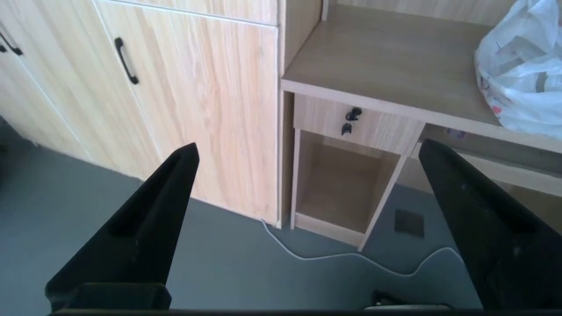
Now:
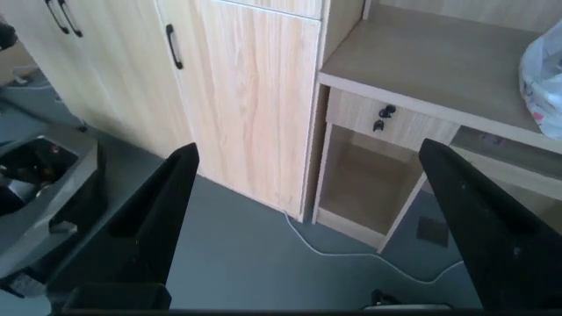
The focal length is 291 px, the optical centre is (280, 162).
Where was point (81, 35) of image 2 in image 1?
[20, 53]
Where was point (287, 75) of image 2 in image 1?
[249, 83]
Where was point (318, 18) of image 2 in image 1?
[275, 25]
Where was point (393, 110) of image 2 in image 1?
[360, 112]
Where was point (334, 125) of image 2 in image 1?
[302, 130]
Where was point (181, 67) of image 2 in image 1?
[136, 82]
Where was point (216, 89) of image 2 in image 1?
[177, 102]
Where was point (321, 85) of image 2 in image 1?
[285, 92]
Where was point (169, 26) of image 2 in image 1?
[119, 40]
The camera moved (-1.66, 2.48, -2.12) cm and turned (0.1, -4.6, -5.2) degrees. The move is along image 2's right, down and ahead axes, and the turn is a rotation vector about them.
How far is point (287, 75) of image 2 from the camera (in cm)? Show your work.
Match in image 1: (249, 83)
Lens distortion: small
Corrected for the turn = (249, 83) rotated by (-0.1, 4.6, 5.2) degrees = (280, 82)
Disparity in x = 280 − 287 = -7 px, too small to triangulate
Depth ≈ 64.5 cm
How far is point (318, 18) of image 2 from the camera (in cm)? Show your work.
Match in image 1: (275, 25)
Lens distortion: small
Corrected for the turn = (275, 25) rotated by (-0.1, 4.6, 5.2) degrees = (311, 26)
Disparity in y = 26 − 18 = 8 px, too small to triangulate
Depth ≈ 53.7 cm
